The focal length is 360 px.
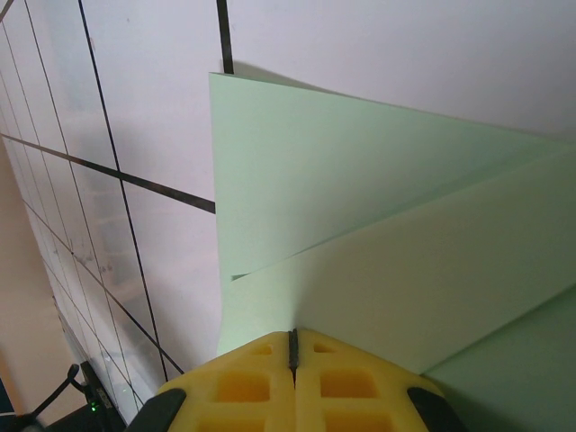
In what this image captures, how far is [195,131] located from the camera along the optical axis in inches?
4.12

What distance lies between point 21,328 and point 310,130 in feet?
2.552

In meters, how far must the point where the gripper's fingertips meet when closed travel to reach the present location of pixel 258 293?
0.020

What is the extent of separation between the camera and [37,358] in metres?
0.673

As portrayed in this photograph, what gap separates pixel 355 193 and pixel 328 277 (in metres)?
0.022

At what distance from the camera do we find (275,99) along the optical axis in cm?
7.6

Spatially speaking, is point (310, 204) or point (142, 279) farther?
point (142, 279)

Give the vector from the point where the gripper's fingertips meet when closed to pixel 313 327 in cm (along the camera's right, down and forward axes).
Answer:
(0.4, -0.7, -0.4)

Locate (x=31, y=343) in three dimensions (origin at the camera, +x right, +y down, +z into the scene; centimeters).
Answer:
(-47.9, 23.1, 65.7)

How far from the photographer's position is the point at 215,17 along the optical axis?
0.083 m

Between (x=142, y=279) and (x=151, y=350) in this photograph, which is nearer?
(x=142, y=279)

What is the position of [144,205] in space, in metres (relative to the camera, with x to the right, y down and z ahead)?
(-0.062, -0.006, 0.155)

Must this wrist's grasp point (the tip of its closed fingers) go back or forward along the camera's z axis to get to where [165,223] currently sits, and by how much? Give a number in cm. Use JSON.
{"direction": "forward", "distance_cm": 5.0}

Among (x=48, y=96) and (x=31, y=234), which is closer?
(x=48, y=96)

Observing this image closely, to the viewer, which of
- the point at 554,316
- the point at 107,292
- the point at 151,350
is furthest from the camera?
the point at 107,292

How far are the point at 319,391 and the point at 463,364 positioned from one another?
25 mm

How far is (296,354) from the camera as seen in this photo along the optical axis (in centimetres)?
7.6

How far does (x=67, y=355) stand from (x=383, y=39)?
2.804 ft

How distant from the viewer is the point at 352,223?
7.0 centimetres

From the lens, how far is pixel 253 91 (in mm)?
81

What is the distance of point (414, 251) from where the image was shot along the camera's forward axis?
6.2 centimetres

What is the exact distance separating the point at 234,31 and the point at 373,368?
0.078 m

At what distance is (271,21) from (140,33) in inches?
2.50

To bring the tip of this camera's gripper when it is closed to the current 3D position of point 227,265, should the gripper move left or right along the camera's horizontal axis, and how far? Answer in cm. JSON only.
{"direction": "left", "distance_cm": 2.1}

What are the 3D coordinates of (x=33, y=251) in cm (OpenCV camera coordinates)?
(-44.0, 5.5, 60.9)

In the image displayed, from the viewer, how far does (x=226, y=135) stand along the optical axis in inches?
3.69

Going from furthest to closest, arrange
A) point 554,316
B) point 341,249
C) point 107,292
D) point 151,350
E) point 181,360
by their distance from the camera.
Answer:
point 107,292 → point 151,350 → point 181,360 → point 341,249 → point 554,316
